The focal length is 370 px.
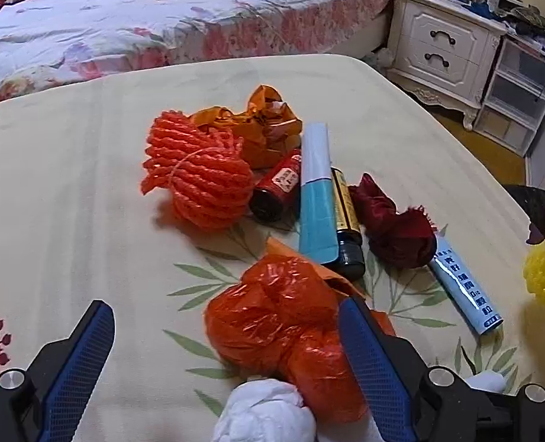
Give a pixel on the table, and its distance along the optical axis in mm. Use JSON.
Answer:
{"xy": [13, 199], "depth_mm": 209}

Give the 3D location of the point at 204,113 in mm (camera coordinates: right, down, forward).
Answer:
(-44, -71, 231)

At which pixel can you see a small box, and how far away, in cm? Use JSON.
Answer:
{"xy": [464, 289], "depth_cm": 18.0}

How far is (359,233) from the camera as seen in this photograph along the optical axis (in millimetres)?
190

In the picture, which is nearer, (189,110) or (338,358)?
(338,358)

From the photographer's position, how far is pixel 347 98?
0.330 meters

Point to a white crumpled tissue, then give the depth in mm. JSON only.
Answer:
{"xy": [258, 441], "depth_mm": 101}

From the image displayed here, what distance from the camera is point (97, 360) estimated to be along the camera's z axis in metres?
0.092

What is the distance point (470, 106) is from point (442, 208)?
1591mm

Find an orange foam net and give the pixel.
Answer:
(203, 174)

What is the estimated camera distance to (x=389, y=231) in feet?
0.611

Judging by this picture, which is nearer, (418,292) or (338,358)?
(338,358)

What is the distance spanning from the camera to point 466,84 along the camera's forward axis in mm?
1433

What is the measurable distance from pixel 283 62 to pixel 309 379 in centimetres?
34.6

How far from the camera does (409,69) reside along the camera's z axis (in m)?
1.534

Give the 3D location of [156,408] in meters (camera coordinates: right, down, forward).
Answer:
(-0.048, 0.081, 0.136)

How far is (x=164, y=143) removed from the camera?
189 mm

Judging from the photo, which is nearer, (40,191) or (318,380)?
(318,380)

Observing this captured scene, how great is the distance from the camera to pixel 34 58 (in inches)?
15.83

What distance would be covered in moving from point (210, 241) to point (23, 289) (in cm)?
11.2

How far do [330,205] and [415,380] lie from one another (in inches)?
4.95
